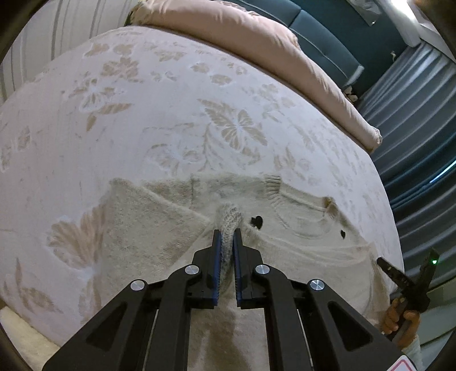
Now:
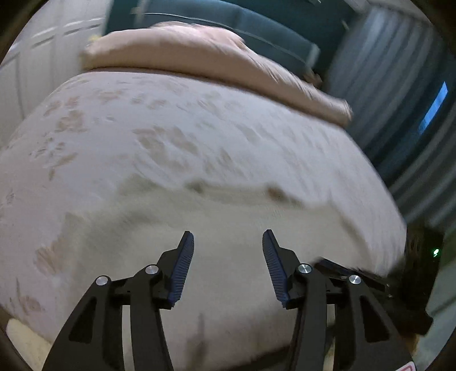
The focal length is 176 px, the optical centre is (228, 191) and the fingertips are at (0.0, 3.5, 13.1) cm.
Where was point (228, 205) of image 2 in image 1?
[292, 207]
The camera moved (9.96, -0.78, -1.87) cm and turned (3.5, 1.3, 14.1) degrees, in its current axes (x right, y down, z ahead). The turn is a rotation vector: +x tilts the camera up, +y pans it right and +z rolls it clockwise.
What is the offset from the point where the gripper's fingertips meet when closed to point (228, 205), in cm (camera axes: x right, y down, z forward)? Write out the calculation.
Same point in image 1: (292, 207)
Lens distortion: small
With the camera's turn undone = (292, 207) rotated by (-3.5, -1.3, -14.1) degrees = (291, 202)
Parallax in x = 291 − 228 = 63 px
Pixels from centre = 291 − 228 = 63 px
Depth = (focal length × move right − pixels from centre × move ahead) / parallax = (176 × 9.96 − 63 × (-1.87)) / 63 = (1752.96 − (-117.81)) / 63 = 1870.77 / 63 = 29.7 cm
Right of the camera = (x − centre x) × depth / focal length = (228 − 228) × 29.7 / 176 = 0.0 cm
Down from the camera = (y − centre y) × depth / focal length = (205 − 191) × 29.7 / 176 = 2.4 cm
From the fingertips = (right, down, depth) − fingertips = (0.0, 2.4, 29.7) − (0.0, 3.5, 13.1) = (0.0, -1.1, 16.6) cm
Between the fingers? no
